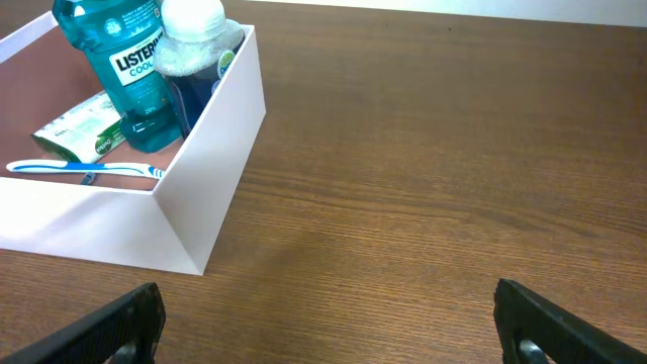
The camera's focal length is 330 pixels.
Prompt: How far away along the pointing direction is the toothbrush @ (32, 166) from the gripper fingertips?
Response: 18.8 centimeters

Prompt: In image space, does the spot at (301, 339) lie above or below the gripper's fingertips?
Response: Below

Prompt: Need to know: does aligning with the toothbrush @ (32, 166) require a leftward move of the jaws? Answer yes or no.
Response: Yes

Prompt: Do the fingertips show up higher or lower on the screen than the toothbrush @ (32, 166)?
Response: Lower

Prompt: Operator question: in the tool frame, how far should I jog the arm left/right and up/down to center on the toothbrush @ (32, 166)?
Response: Left by 25.1 centimeters, down by 3.4 centimeters

